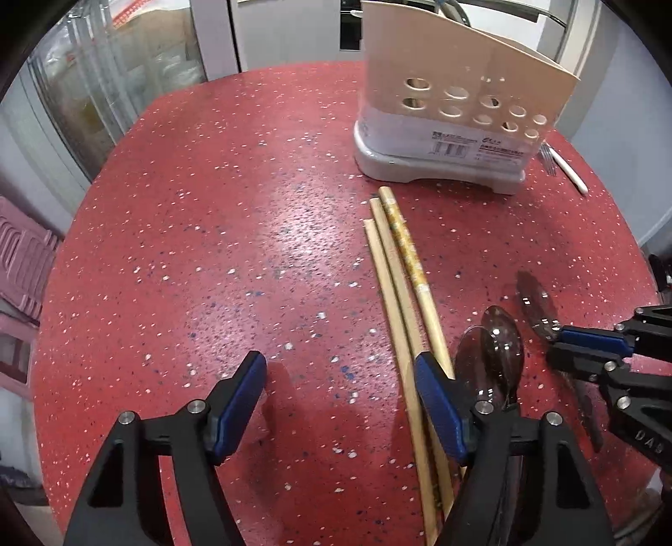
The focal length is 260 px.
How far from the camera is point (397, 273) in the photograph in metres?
0.140

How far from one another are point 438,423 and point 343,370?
5.8cm

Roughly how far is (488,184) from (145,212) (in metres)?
0.294

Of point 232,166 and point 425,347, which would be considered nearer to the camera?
point 425,347

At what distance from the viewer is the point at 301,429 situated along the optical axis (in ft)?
0.372

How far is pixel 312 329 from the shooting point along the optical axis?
0.135 meters

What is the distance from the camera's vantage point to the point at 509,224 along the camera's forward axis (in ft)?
0.555

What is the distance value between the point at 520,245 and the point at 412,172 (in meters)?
0.100

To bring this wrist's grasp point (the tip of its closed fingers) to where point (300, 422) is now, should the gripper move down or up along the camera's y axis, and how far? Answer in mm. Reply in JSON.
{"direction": "down", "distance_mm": 32}

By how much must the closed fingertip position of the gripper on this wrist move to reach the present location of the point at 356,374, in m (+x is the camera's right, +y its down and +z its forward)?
(0.009, 0.009, -0.005)

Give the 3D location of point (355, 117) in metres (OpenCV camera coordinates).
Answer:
(0.017, -0.176, 0.227)

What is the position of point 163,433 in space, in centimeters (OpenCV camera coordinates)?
(-5.8, 4.8, 6.1)

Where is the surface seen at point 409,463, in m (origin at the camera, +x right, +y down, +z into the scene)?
(0.035, 0.088, 0.105)

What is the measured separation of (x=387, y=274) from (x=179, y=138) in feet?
0.931

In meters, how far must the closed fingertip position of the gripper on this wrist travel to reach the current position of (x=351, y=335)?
0.012

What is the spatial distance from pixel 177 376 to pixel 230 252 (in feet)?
0.276

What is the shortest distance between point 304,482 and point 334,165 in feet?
0.701

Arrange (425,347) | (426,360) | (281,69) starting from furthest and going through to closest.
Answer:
(281,69), (425,347), (426,360)

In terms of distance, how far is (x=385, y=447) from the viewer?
0.358 feet

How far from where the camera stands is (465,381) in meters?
0.110

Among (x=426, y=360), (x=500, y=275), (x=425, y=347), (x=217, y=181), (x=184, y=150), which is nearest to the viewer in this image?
(x=426, y=360)

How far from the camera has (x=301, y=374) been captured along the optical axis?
0.125 m

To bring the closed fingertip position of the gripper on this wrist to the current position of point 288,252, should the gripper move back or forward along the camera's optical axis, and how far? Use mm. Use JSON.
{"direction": "forward", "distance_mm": 24}

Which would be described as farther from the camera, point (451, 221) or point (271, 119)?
point (271, 119)

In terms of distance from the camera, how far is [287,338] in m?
0.133

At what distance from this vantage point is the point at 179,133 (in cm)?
23.1

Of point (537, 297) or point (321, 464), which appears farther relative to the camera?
point (537, 297)
